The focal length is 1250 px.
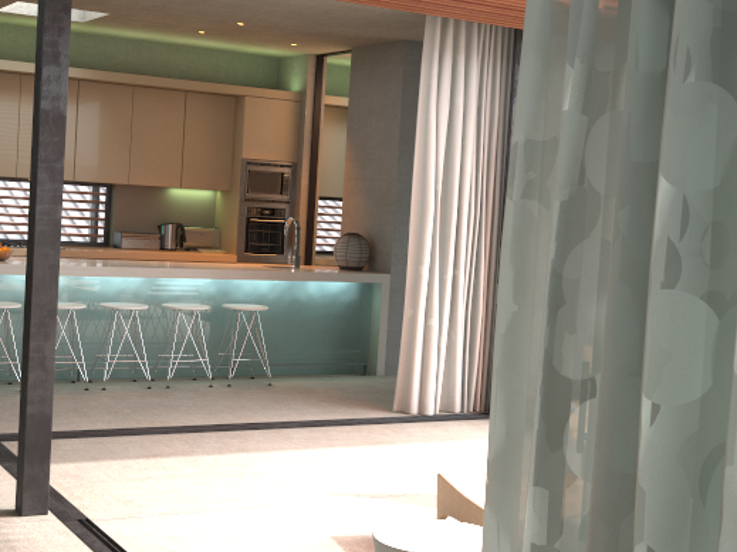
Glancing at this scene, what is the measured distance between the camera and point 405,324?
363 inches

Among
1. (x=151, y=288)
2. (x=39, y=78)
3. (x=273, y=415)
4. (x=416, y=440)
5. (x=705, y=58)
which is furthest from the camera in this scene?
(x=151, y=288)

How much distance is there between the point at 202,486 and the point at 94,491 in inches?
22.4

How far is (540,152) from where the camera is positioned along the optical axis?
2184 millimetres

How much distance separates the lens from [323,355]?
11.0m

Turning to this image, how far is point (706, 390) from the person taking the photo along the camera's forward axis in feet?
5.93

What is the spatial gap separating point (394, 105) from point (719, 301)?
30.8ft

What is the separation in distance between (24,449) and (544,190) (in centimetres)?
425

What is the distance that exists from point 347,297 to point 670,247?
30.4 feet

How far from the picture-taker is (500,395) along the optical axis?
2.21m

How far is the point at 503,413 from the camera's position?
221 centimetres

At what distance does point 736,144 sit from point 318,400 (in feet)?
26.0

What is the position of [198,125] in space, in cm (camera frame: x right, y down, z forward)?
(-167, -148, 1247)

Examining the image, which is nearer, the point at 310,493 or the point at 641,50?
the point at 641,50

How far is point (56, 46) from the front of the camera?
5.79 metres

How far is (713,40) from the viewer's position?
1.77 m

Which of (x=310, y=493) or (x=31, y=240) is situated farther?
(x=310, y=493)

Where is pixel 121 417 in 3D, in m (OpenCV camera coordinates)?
(-1.64, 0.94, 8.46)

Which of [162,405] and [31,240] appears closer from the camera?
[31,240]

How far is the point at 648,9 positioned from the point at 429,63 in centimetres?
727

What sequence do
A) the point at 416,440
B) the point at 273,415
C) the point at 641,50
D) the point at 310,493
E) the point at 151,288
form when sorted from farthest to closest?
1. the point at 151,288
2. the point at 273,415
3. the point at 416,440
4. the point at 310,493
5. the point at 641,50

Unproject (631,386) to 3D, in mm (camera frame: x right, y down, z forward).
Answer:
(407, 172, 1926)

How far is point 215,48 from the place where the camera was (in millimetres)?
12760
